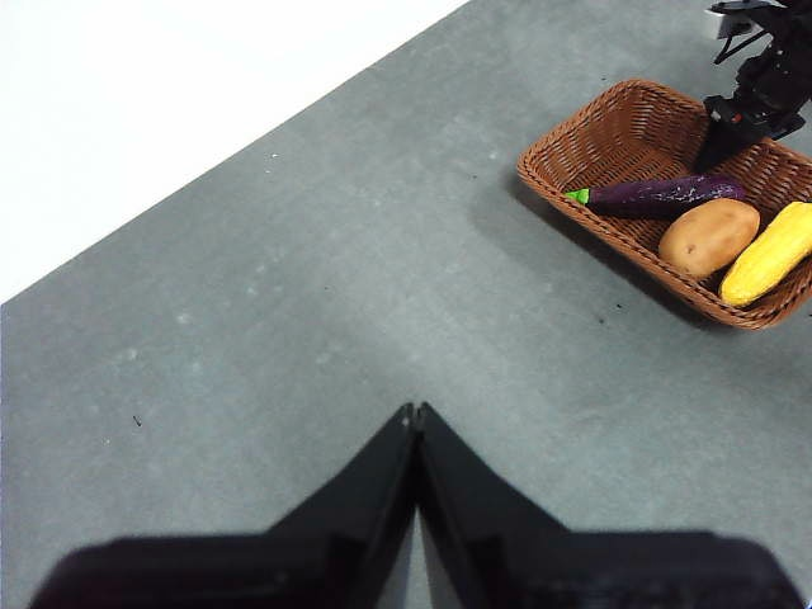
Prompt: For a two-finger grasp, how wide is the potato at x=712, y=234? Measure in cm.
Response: approx. 5.8 cm

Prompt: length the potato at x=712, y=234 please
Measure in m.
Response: approx. 0.085 m

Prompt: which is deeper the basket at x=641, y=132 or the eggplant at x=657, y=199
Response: the basket

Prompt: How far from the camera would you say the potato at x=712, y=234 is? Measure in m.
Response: approx. 0.515 m

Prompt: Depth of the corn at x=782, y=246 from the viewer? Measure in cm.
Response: approx. 49.7 cm

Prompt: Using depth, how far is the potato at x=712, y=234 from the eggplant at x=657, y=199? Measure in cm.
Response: approx. 7.4 cm

